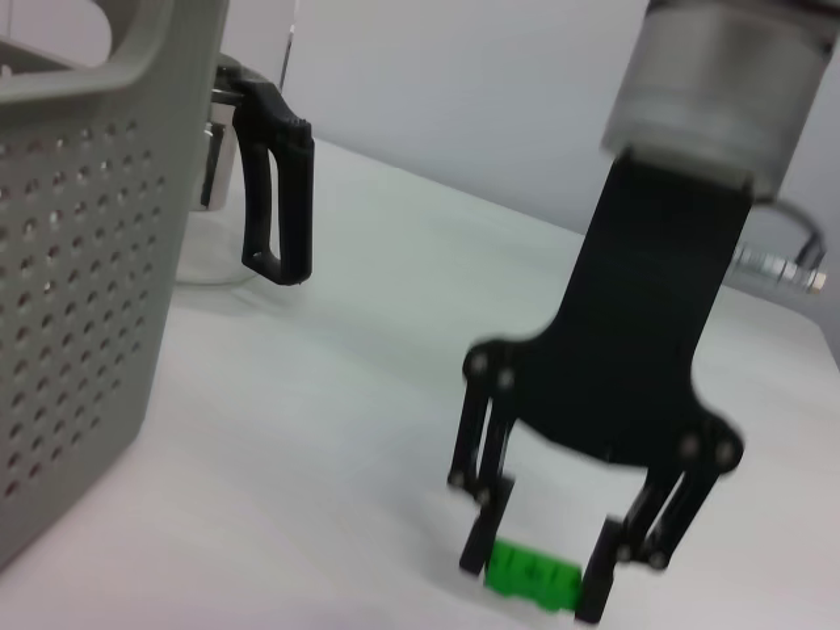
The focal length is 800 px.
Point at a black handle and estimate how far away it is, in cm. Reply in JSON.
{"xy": [267, 125], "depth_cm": 42.4}
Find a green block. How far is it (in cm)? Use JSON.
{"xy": [523, 571], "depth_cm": 28.5}
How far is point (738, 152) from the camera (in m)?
0.219
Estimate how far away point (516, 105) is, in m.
0.813
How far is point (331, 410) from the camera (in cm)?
39.1
